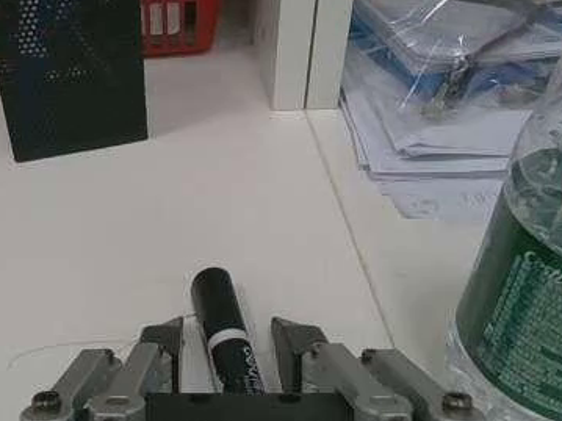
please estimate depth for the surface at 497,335 177 millimeters.
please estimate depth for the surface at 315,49 350 millimeters.
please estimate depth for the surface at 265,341 220 millimeters.
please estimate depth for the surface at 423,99 343 millimeters.
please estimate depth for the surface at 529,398 177 millimeters.
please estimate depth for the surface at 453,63 335 millimeters.
